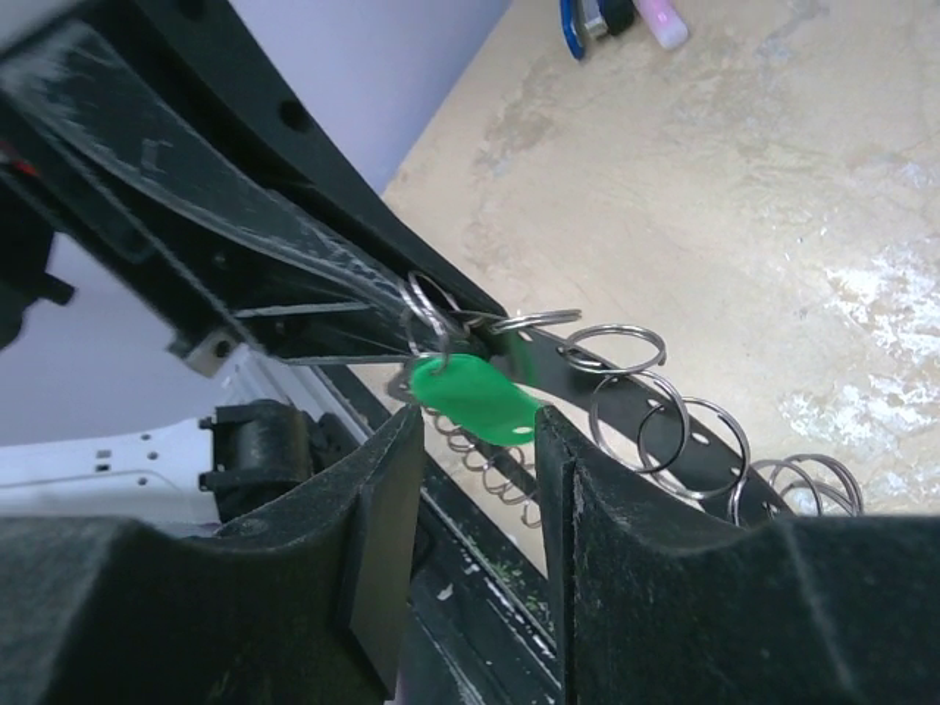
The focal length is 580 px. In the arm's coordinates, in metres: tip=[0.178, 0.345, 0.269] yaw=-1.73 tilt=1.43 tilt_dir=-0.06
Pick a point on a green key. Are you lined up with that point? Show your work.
Green key: pixel (472, 392)
Spot straight below the gripper: (514, 442)
Gap right in the image ≈ 0.000 m
Gap up in the image ≈ 0.007 m
Image right, in the arm's axes = (cos(yaw), sin(yaw)) = (cos(-1.73), sin(-1.73)) = (-0.159, -0.987)
Image up, in the arm's axes = (-sin(yaw), cos(yaw)) = (0.987, -0.159)
Move = gap right · image right + gap up · image up = 0.000 · (-0.159, -0.987) + 0.007 · (0.987, -0.159) = (0.007, -0.001) m
New position = tip + move = (0.178, 0.345) + (0.007, -0.001) = (0.185, 0.344) m
Length of the move = √(0.007² + (-0.001)²) = 0.007 m
Lined up (within 0.02 m)? 0.007 < 0.02, so yes
